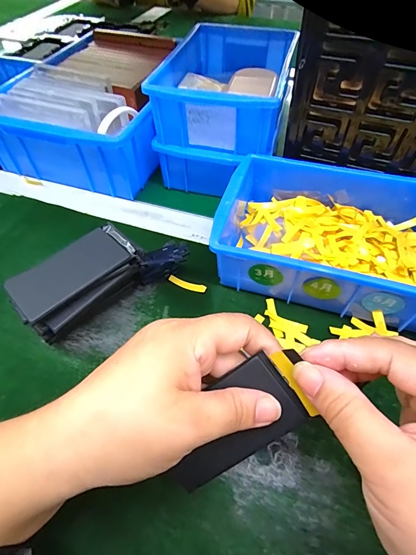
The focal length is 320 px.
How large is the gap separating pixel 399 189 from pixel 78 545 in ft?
1.216

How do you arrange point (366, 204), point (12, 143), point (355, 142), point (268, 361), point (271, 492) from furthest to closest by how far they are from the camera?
point (12, 143) → point (366, 204) → point (355, 142) → point (271, 492) → point (268, 361)

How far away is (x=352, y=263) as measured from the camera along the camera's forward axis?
279 mm

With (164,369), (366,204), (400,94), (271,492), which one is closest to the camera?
(164,369)

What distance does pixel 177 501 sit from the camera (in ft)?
0.680

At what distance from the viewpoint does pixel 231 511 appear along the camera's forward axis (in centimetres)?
20.2

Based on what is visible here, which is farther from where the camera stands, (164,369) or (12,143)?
(12,143)

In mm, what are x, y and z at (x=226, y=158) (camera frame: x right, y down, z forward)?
(19, -125, 340)

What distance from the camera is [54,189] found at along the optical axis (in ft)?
1.333

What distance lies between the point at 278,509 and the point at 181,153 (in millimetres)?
328

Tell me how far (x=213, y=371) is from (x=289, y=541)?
0.121m

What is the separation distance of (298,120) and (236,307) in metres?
0.181

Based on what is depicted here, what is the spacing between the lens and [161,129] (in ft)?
1.108

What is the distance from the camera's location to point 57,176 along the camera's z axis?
40.9 cm

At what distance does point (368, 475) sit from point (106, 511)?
0.540ft

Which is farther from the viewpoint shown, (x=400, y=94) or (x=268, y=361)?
(x=400, y=94)

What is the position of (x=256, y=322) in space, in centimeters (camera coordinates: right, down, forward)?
(2.5, 2.4, 16.8)

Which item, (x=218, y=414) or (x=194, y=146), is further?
(x=194, y=146)

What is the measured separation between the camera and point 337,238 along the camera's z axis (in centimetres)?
29.9

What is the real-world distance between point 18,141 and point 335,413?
1.378 ft

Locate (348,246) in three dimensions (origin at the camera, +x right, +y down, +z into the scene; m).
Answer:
(0.127, -0.028, 0.291)

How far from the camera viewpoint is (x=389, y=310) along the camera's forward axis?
258mm

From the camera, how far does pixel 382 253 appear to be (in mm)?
290
